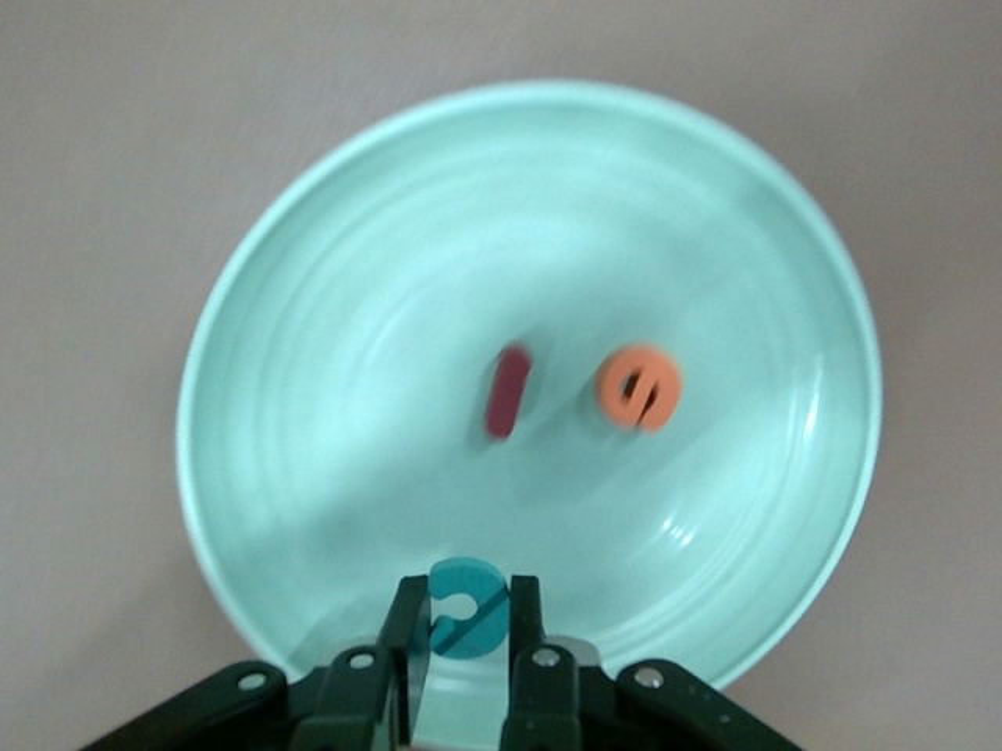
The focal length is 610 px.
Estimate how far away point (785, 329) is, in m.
0.18
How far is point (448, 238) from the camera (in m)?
0.17
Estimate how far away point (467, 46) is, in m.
0.17
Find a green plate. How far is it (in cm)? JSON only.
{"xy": [313, 313], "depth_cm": 16.6}
